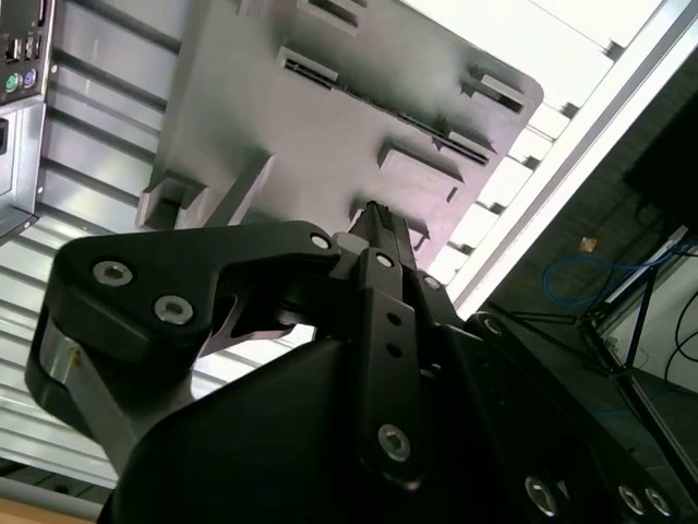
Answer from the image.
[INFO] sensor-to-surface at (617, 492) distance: 7.9 centimetres
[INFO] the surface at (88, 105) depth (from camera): 29.1 centimetres
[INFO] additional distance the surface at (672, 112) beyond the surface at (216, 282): 93.8 centimetres
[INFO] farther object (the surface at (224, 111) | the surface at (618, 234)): the surface at (618, 234)
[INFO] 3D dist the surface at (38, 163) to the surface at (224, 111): 14.3 centimetres
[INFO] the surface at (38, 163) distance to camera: 30.4 centimetres
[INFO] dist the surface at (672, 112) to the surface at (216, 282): 128.7 centimetres
